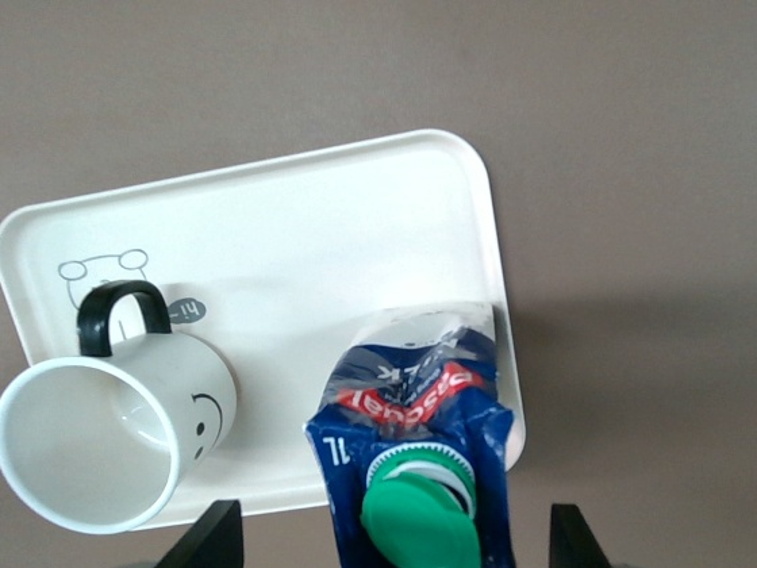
What's the camera depth reading for the white cup?
1) 21.0 inches
2) 4.2 inches
3) 7.2 inches
4) 12.3 inches
4

Operator question: is the white cup to the gripper's left in this view?
1) No
2) Yes
2

